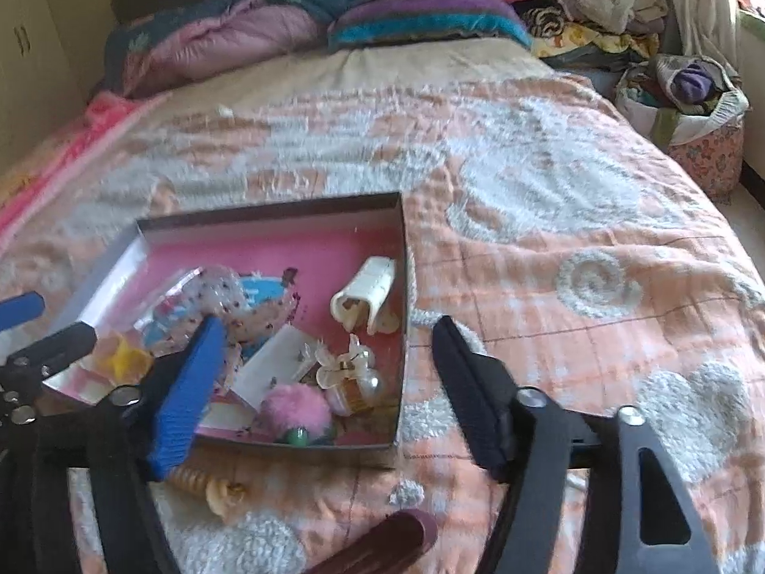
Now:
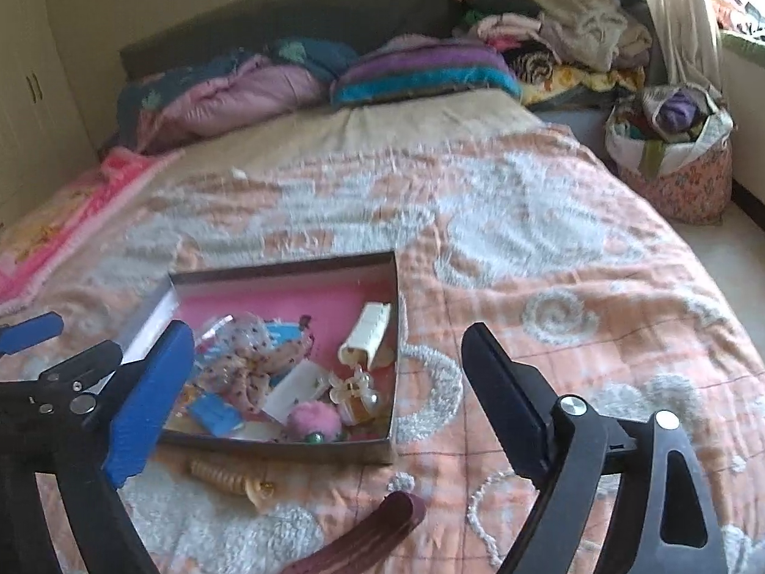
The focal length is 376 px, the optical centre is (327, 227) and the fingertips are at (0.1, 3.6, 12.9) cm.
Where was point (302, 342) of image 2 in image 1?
[283, 303]
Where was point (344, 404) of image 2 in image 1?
[335, 390]
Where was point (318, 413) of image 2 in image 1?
[301, 401]
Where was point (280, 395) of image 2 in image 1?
[254, 371]
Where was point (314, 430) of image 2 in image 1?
[295, 425]
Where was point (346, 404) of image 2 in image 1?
[337, 390]
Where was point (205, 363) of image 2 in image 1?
[169, 326]
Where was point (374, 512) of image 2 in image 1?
[371, 530]
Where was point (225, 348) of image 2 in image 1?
[190, 309]
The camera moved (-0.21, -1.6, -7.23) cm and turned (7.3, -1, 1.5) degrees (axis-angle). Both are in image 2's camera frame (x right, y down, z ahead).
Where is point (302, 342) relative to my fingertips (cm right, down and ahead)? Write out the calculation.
In image 1: (283, 303)
Lens distortion: too large to triangulate
Depth ≈ 33.7 cm
Right of the camera ≈ -2.3 cm
Down from the camera ≈ 10.7 cm
From the fingertips = (right, down, depth) - fingertips = (-2.3, 10.7, 33.7) - (0.1, 3.6, 12.9) = (-2.4, 7.1, 20.8) cm
Between the fingers? no
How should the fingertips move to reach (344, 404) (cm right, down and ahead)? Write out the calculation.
In image 1: (335, 390)
Lens distortion: too large to triangulate
Depth ≈ 25.6 cm
Right of the camera ≈ 1.2 cm
Down from the camera ≈ 13.1 cm
From the fingertips = (right, down, depth) - fingertips = (1.2, 13.1, 25.6) - (0.1, 3.6, 12.9) = (1.1, 9.5, 12.7) cm
Between the fingers? no
